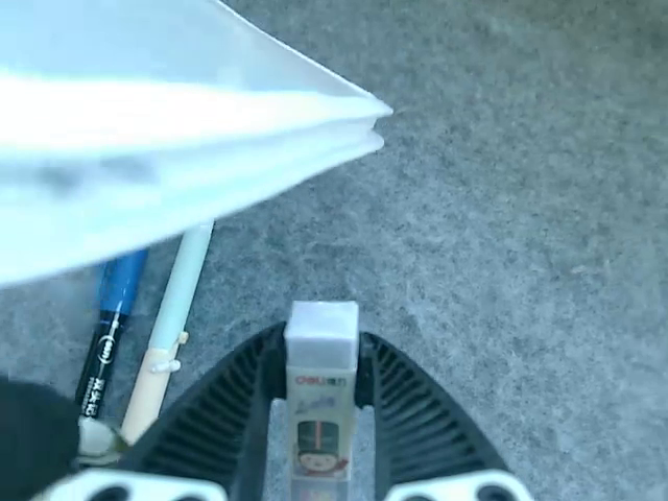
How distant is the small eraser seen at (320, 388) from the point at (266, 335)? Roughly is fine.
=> 0.02m
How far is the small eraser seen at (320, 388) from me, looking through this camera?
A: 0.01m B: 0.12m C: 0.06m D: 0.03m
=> B
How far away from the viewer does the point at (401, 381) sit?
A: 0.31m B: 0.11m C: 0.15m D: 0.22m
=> B
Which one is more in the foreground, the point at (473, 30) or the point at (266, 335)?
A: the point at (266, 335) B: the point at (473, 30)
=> A
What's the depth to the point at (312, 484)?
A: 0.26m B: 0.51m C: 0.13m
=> C
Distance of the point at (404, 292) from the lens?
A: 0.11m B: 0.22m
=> B
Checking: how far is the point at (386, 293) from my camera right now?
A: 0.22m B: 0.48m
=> A
